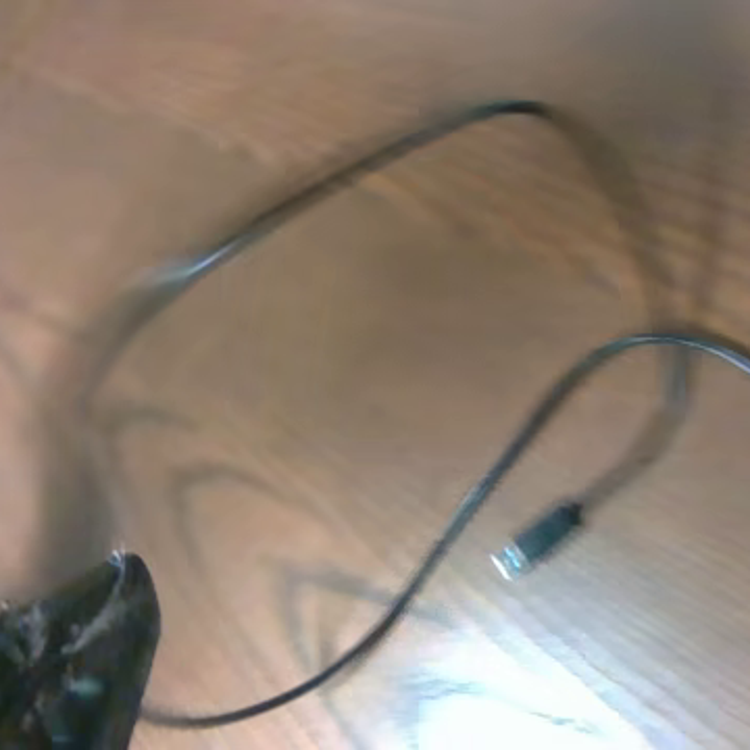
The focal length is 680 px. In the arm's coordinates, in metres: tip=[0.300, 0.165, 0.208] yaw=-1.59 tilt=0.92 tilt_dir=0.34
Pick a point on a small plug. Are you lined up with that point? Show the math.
Small plug: pixel (534, 544)
Where the gripper would land if lowered straight down: (697, 651)
Offset right in the image ≈ -0.069 m
Offset up in the image ≈ 0.048 m
Image right, in the arm's axes = (cos(yaw), sin(yaw)) = (cos(-1.59), sin(-1.59)) = (-0.019, -1.000)
Image up, in the arm's axes = (-sin(yaw), cos(yaw)) = (1.000, -0.019)
Move = offset right × image right + offset up × image up = -0.069 × (-0.019, -1.000) + 0.048 × (1.000, -0.019) = (0.049, 0.068) m
Target = tip + move = (0.300, 0.165) + (0.049, 0.068) = (0.349, 0.233) m
Length of the move = √(0.049² + 0.068²) = 0.084 m
Lined up (within 0.02 m)? 0.084 ≥ 0.02, so no
